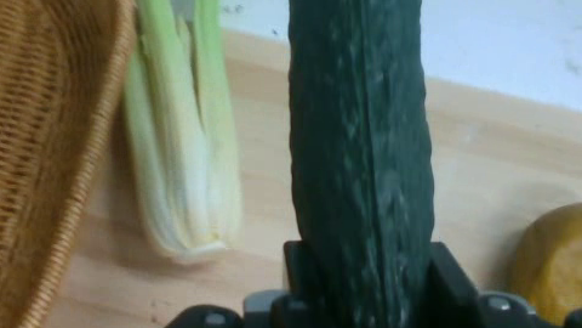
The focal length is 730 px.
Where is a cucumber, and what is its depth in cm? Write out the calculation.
Location: (361, 175)
Edges: (291, 129), (427, 123)
Size in the image = √((427 - 291)² + (129 - 123)²) = 136 px
Real size ≈ 3.0 cm
Distance = focal length × real size / size in the image = 730 × 3.0 / 136 = 16.1 cm
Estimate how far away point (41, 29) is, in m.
0.450
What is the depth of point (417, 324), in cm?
14.9
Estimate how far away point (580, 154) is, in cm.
44.9
